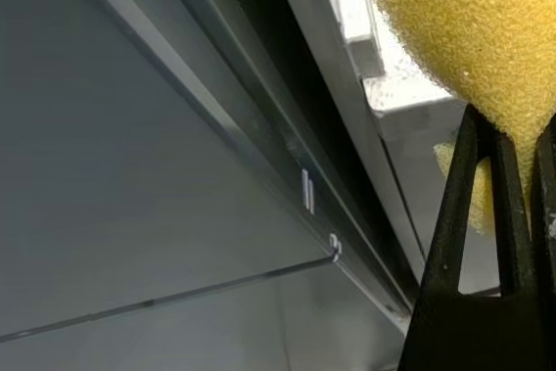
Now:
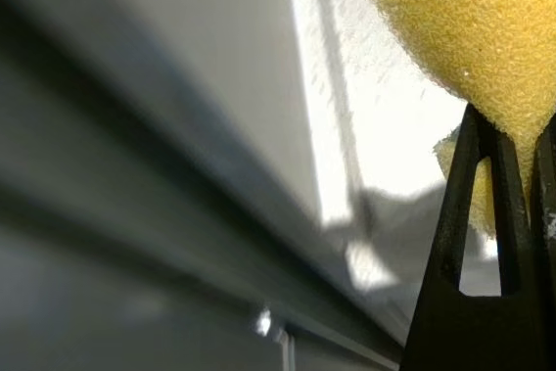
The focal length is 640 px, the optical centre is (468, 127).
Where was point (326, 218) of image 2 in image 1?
[349, 34]
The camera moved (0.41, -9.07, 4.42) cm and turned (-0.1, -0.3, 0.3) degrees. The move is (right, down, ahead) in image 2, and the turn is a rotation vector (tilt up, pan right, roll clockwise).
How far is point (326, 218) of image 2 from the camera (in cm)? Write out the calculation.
In image 1: (349, 34)
Lens distortion: small
With the camera's turn undone = (349, 34) rotated by (0.1, 0.3, -0.3) degrees = (352, 34)
Parallax in y = 34 − 218 = -184 px
Pixels from centre = 34 − 127 = -93 px
Depth = (focal length × move down − pixels from centre × move ahead) ÷ parallax = (640 × (-9.07) − (-93) × 4.42) ÷ (-184) = (-5804.8 − (-411.06)) ÷ (-184) = -5393.74 ÷ (-184) = 29.3 cm
